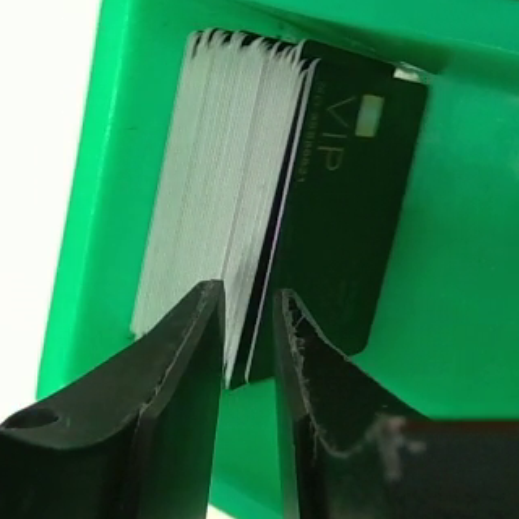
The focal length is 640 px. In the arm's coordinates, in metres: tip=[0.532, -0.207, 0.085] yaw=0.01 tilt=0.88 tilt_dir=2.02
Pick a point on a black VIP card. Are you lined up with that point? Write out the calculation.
Black VIP card: pixel (354, 190)
Where the gripper would land if lowered straight down: (263, 294)
Offset right in the picture ≈ 0.013 m
Offset up in the picture ≈ 0.024 m
Picture right, in the arm's axes = (cos(yaw), sin(yaw)) = (cos(0.01), sin(0.01)) = (1.000, 0.010)
Picture up, in the arm's axes = (-sin(yaw), cos(yaw)) = (-0.010, 1.000)
Move = offset right × picture right + offset up × picture up = 0.013 × (1.000, 0.010) + 0.024 × (-0.010, 1.000) = (0.013, 0.024) m
Goal = tip + move = (0.532, -0.207) + (0.013, 0.024) = (0.545, -0.183) m
Length of the move = √(0.013² + 0.024²) = 0.027 m
Lined up (within 0.02 m)? 0.027 ≥ 0.02, so no
